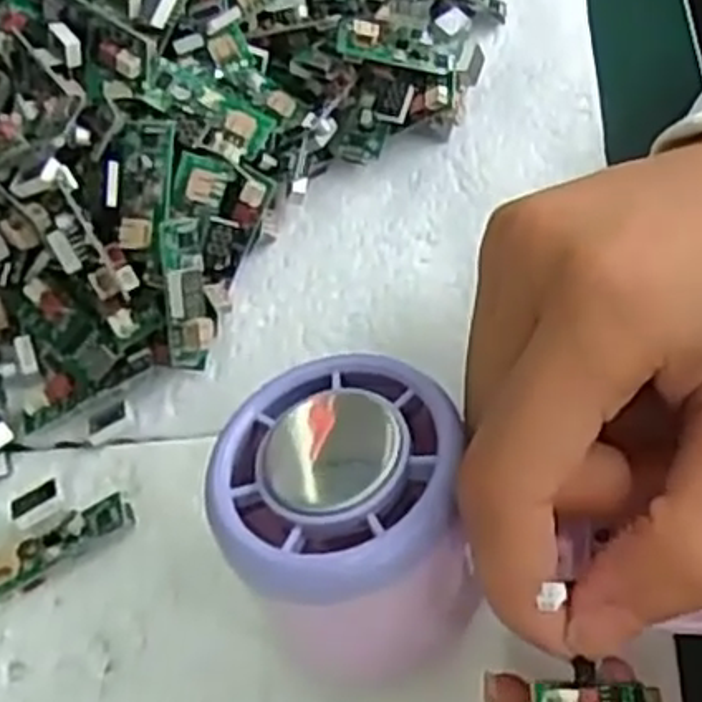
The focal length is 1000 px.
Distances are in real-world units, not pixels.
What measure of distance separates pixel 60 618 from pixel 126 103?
140mm

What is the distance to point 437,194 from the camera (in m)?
0.317

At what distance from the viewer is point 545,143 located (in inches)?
12.41

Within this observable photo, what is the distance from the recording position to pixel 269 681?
0.266m

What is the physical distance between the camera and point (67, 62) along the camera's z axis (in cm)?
30.4

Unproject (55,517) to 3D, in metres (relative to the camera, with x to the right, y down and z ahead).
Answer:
(-0.074, 0.040, 0.289)

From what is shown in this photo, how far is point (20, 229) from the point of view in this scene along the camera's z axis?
0.294 meters

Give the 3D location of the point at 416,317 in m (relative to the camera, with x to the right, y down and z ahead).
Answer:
(0.020, -0.011, 0.302)

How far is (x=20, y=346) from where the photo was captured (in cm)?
31.2

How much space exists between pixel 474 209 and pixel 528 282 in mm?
114

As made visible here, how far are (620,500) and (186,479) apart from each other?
0.129 meters

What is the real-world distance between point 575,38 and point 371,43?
0.078 m

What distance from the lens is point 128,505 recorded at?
0.956 feet

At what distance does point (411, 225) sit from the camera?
1.030ft

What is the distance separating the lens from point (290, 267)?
314mm

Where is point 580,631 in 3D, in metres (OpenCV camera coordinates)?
(0.045, 0.053, 0.201)
